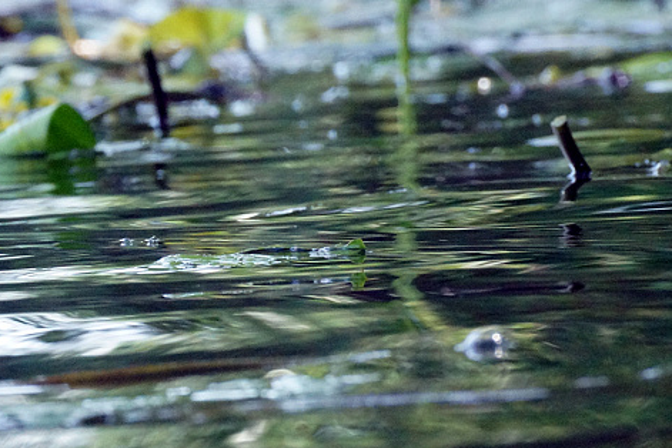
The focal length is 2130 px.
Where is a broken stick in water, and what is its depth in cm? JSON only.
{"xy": [157, 90], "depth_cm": 151.7}
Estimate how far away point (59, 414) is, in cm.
85.5
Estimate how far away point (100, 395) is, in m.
0.867
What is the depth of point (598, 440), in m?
0.814
